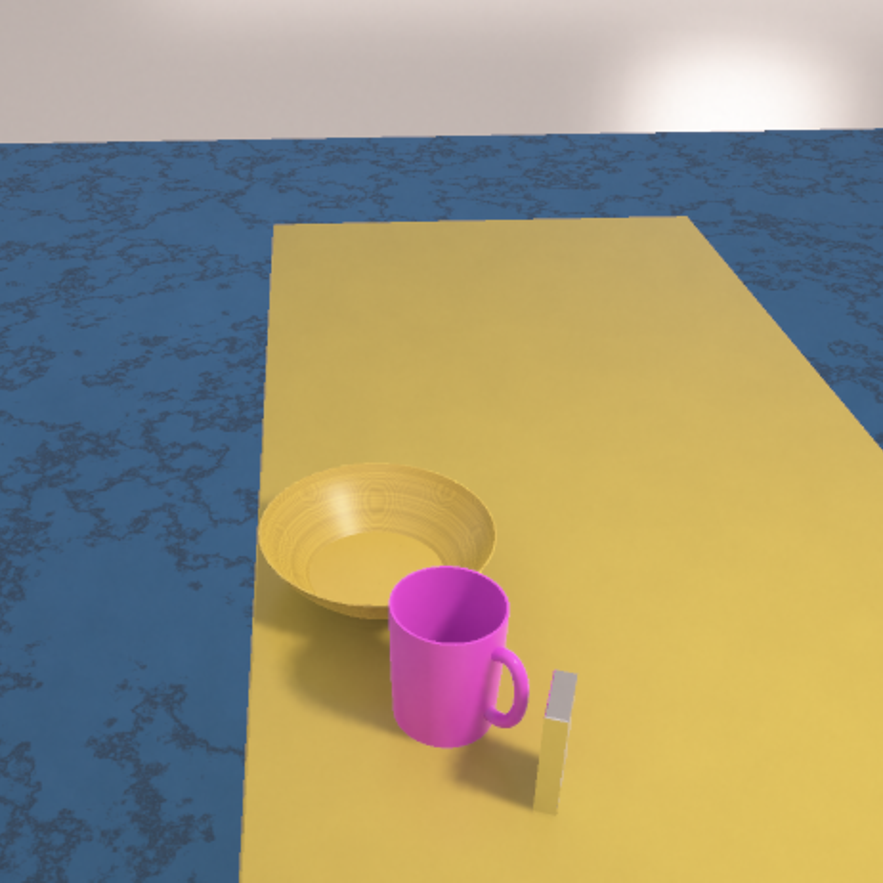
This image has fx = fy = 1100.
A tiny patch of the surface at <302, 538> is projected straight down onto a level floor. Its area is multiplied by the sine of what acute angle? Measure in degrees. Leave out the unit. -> 45
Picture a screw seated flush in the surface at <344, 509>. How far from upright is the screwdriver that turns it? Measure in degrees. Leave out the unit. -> 46
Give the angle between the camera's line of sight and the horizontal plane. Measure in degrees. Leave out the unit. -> 32
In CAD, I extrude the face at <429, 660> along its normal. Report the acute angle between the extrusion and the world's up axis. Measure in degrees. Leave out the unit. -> 89
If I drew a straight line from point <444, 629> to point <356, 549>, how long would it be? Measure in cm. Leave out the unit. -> 15.9
